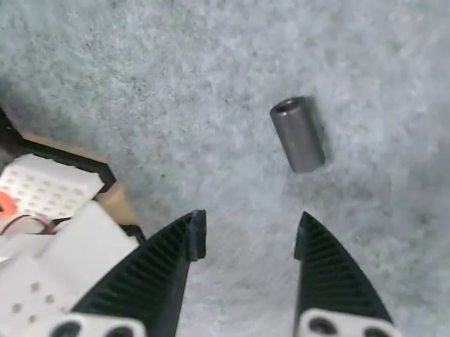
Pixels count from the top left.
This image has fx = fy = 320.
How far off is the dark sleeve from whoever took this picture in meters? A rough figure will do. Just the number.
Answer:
0.15
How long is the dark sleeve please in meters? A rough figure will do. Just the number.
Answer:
0.04
